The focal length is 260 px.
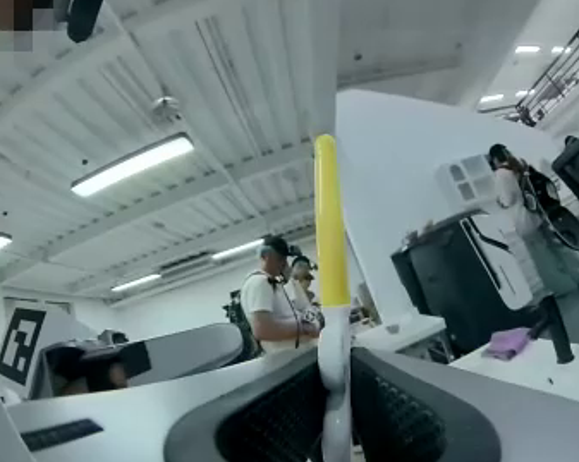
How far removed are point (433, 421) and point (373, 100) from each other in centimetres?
405.9

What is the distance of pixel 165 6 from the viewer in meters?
1.15

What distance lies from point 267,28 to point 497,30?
5.86m

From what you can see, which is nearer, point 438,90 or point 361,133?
point 361,133

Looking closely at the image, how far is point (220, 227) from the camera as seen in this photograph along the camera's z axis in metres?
4.60

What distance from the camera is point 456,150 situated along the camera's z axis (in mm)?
2941

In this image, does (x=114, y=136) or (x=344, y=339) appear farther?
(x=114, y=136)

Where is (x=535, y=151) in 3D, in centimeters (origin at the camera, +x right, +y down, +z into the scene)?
(375.8, -123.2, 277.8)

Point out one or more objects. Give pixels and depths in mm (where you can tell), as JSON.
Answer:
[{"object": "white shirt", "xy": [263, 301]}, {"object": "purple cloth", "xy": [509, 342], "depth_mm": 572}, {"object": "brush", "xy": [325, 229], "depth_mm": 117}, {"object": "black upright fitting", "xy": [557, 332], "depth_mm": 376}]

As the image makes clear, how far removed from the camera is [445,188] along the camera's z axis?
2.83 m

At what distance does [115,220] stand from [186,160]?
1.33 m

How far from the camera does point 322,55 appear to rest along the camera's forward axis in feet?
5.17

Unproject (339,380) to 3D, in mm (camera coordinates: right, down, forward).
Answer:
(17, 58, 92)

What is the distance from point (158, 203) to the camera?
10.133 ft

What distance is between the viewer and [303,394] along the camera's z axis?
3.44 inches

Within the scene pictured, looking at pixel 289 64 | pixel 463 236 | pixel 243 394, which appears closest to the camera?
pixel 243 394

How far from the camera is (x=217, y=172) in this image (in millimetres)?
3051

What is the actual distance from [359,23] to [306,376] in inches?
216.77
